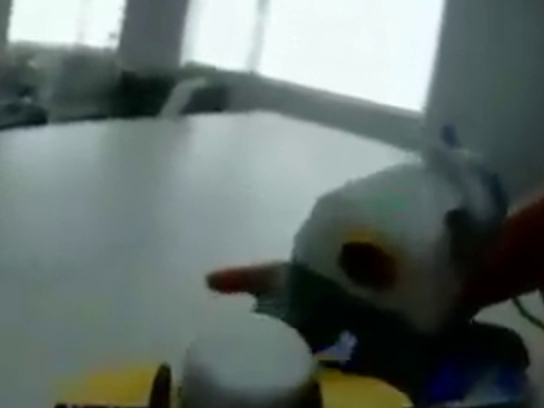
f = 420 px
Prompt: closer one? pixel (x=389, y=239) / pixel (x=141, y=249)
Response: pixel (x=389, y=239)

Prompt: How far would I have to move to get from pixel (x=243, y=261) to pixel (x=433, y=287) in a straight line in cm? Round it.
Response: 39

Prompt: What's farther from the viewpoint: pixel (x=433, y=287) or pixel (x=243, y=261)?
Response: pixel (x=243, y=261)

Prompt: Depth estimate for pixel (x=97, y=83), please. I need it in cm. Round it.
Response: 245

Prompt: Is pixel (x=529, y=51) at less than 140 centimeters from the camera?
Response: no

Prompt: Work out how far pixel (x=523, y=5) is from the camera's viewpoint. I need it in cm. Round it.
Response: 200

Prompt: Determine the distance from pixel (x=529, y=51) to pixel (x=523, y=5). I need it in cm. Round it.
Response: 28

